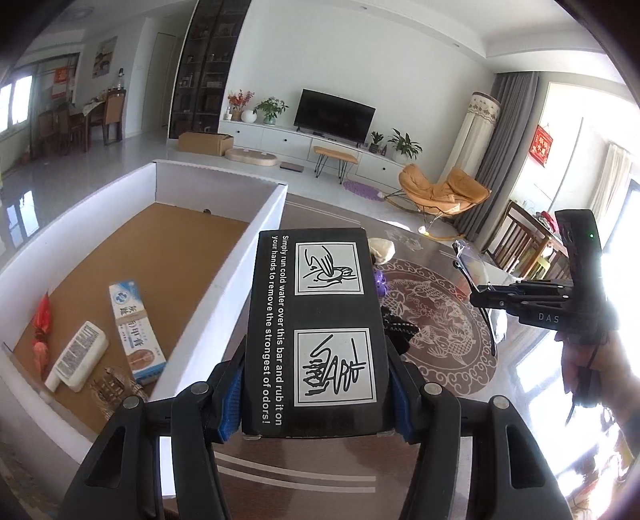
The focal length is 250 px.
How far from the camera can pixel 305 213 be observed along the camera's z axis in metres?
0.591

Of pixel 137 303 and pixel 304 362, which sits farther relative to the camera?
pixel 137 303

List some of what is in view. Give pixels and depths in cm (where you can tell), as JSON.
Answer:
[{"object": "toothpaste box", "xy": [136, 328], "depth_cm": 21.4}, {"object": "black box", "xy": [316, 320], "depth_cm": 9.7}, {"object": "red packet", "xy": [42, 328]}, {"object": "white bottle", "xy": [78, 362]}, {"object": "small metal model", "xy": [110, 384]}]

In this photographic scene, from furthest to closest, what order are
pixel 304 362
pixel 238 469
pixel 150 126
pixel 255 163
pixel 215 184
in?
1. pixel 150 126
2. pixel 255 163
3. pixel 215 184
4. pixel 238 469
5. pixel 304 362

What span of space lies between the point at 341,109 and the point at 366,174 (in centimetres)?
85.8

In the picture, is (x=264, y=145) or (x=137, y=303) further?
(x=264, y=145)

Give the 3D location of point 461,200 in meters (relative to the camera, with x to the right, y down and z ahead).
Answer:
(1.429, -0.757, 2.005)

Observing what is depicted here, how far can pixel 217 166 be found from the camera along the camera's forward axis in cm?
217.5

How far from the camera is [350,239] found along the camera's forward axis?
0.396 feet

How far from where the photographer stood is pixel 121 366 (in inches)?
7.67

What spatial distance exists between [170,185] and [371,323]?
508 millimetres

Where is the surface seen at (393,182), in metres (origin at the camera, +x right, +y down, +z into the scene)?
(0.951, -1.155, 2.705)

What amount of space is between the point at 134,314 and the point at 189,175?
314 millimetres

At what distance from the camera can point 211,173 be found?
412 millimetres

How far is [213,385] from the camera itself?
76mm

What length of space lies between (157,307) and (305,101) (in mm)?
2960

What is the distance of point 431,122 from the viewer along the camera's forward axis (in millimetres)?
2305

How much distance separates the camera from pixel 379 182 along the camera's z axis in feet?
8.922
